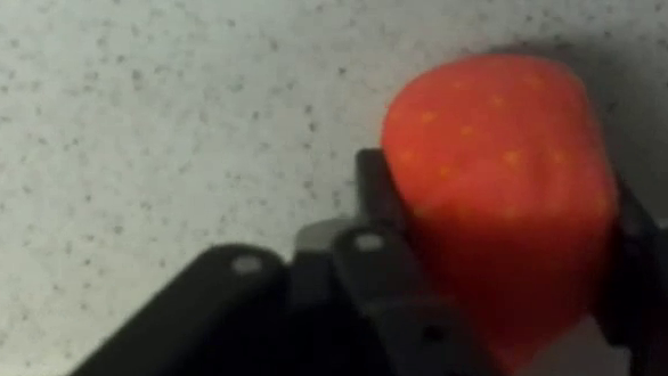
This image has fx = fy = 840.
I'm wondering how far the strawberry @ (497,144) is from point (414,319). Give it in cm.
5.0

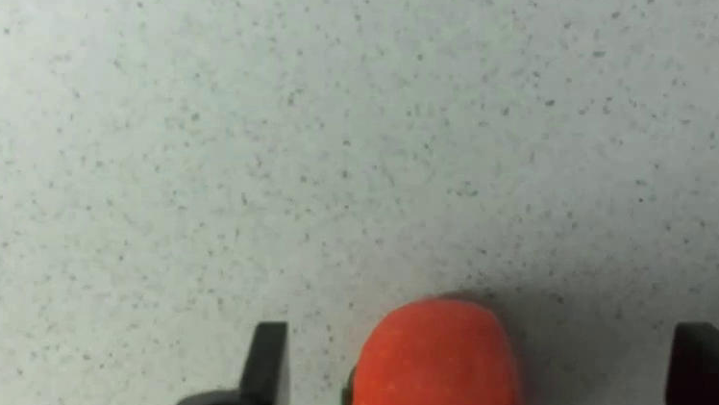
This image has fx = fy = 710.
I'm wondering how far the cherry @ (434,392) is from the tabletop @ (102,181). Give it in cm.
13.1

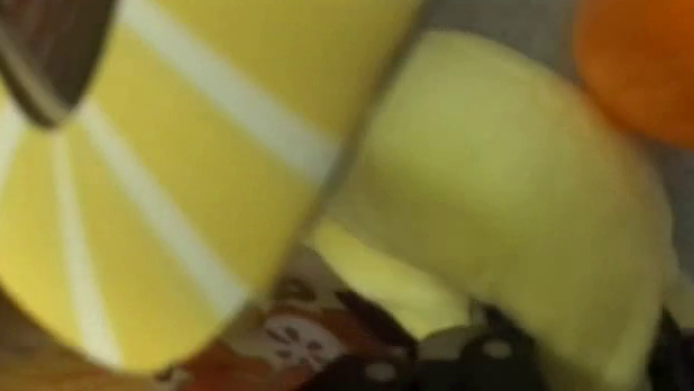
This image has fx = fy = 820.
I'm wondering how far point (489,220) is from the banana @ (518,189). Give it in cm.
0.7

